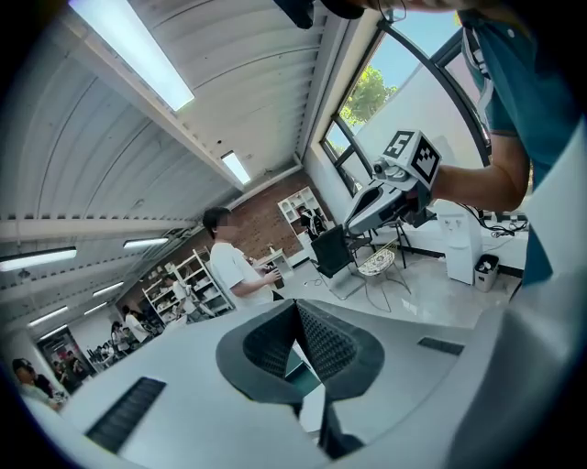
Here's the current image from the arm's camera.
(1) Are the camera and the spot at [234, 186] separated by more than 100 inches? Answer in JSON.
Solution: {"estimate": true}
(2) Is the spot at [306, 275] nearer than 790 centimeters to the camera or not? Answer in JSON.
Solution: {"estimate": true}
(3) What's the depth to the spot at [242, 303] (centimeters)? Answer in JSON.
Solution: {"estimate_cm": 136.2}
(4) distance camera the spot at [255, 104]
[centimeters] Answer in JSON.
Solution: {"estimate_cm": 232.0}
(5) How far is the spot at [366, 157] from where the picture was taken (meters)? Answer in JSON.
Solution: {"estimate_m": 3.444}
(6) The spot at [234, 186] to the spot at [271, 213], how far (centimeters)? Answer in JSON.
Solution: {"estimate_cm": 216.2}
